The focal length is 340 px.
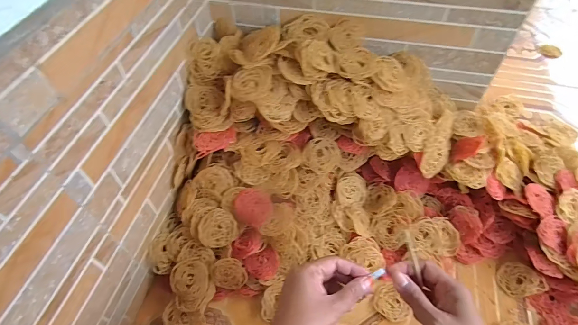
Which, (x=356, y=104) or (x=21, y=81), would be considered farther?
(x=356, y=104)

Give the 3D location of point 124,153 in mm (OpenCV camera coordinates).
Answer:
(-214, -11, 446)

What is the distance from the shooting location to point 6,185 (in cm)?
29.7

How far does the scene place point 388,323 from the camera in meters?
0.536

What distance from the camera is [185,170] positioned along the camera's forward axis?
0.596 m

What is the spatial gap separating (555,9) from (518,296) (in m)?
1.110

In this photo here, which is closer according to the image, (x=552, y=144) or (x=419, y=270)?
(x=419, y=270)

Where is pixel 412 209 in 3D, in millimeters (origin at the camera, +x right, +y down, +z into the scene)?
(219, 84, 606)

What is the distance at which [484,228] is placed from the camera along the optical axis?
1.949 feet

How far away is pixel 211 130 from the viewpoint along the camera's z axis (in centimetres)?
55.3

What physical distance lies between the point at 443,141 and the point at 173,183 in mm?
465

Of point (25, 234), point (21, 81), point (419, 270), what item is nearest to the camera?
point (21, 81)

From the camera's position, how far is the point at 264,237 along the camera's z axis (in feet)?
1.825

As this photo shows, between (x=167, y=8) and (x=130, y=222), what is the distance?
0.308m

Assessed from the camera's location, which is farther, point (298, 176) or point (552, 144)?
point (552, 144)

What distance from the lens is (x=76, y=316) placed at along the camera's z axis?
0.412 meters

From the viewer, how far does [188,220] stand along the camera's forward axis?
1.864ft

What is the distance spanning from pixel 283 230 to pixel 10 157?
36.5 cm

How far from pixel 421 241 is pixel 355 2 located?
0.412 m

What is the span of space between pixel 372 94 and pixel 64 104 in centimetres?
40.6

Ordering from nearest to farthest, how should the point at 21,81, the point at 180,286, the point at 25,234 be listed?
1. the point at 21,81
2. the point at 25,234
3. the point at 180,286

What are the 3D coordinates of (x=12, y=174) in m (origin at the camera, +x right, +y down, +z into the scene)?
(-0.242, 0.011, 0.300)

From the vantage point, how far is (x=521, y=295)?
1.813ft
